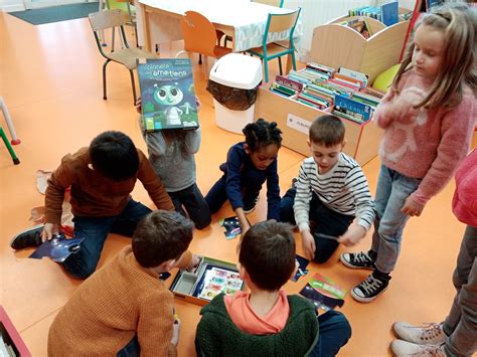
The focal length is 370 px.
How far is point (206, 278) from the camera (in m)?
1.67
